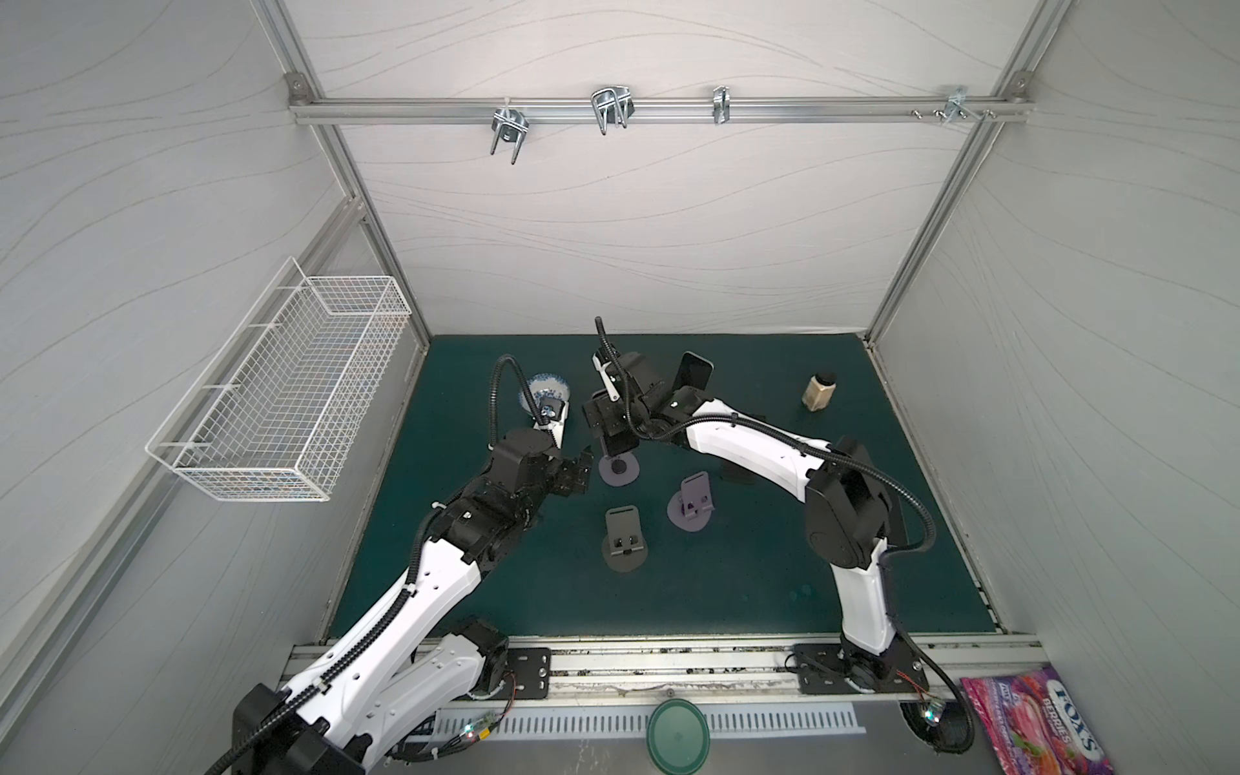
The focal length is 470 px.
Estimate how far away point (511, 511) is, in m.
0.569
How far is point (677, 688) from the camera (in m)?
0.743
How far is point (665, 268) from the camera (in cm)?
111.9
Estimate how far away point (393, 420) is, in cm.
112.3
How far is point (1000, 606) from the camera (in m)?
0.874
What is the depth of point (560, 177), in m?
0.937
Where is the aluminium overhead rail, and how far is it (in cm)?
(642, 109), 80.2 cm
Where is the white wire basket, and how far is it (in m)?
(277, 413), 0.694 m
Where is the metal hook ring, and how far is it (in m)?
(720, 111), 0.798 m
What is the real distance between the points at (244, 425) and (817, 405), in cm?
104.5
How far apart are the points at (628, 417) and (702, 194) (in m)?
0.537
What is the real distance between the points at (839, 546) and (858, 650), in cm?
25.6
